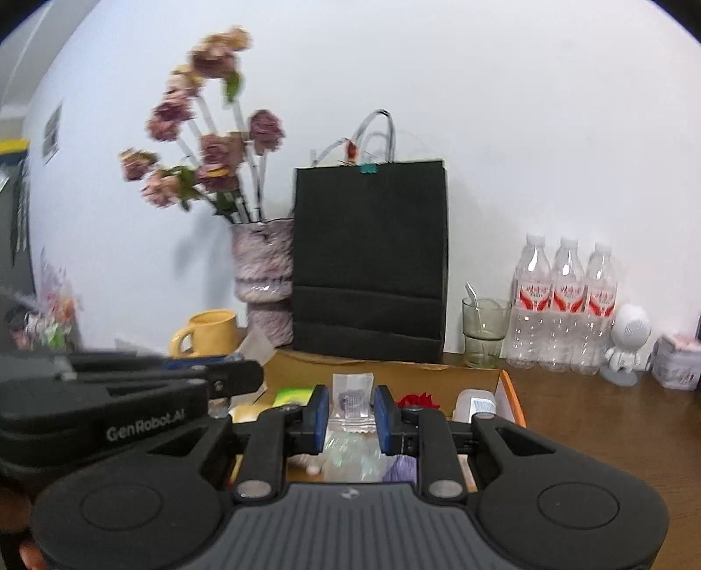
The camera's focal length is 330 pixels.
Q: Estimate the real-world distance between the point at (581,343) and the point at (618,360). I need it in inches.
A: It's about 3.4in.
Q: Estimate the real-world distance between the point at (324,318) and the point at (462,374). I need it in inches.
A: It's about 10.1in.
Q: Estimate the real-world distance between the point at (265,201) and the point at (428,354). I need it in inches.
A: It's about 17.9in.
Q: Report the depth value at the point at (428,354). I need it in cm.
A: 48.7cm or so.
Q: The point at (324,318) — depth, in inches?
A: 21.2in or so.
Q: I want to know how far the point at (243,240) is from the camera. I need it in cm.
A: Roughly 54.5cm from the viewpoint.
